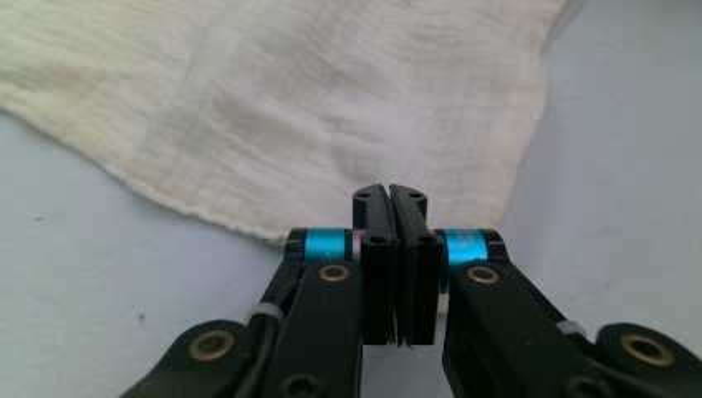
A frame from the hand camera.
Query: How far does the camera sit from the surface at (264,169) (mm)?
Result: 128 mm
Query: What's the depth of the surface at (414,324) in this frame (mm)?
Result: 79 mm
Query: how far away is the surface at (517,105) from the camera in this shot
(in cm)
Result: 14.9 cm
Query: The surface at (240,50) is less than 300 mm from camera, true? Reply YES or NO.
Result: YES
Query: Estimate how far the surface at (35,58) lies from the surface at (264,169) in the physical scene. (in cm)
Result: 13.2 cm
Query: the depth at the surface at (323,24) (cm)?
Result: 16.8 cm
